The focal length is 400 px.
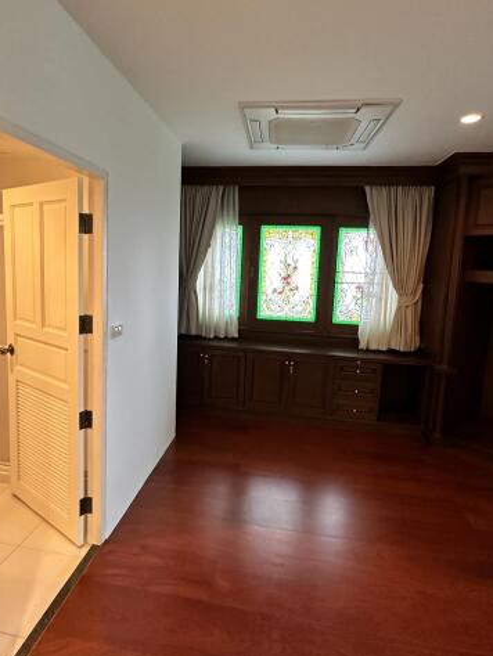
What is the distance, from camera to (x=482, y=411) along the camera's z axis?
4.18m

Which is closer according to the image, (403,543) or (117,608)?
(117,608)

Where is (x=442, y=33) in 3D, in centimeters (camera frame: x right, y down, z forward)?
(79, -120, 162)

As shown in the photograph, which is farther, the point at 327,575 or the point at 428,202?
the point at 428,202

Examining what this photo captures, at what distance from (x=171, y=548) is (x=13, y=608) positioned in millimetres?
790

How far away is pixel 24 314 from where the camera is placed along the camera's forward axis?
2301mm

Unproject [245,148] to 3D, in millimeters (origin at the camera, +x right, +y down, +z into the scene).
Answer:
(-17, -1528, 3323)

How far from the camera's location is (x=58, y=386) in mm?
2152

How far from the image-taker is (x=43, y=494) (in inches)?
93.3

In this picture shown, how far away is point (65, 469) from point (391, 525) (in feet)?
6.62

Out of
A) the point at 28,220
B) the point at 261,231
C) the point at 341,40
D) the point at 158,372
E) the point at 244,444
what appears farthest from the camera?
the point at 261,231

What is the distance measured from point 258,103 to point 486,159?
7.00 ft

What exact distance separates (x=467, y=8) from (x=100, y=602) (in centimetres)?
290

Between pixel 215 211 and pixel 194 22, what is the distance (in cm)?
258

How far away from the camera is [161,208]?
281cm

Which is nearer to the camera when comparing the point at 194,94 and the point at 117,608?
the point at 117,608

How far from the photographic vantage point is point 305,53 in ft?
5.89

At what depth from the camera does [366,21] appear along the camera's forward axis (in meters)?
1.55

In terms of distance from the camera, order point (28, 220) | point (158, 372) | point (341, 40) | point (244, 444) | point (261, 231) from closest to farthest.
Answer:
1. point (341, 40)
2. point (28, 220)
3. point (158, 372)
4. point (244, 444)
5. point (261, 231)

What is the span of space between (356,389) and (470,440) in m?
1.02

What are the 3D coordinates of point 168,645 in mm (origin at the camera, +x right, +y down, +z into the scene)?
(-336, 1323, 1743)

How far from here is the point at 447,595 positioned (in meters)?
2.14

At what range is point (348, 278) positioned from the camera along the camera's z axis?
14.1 feet
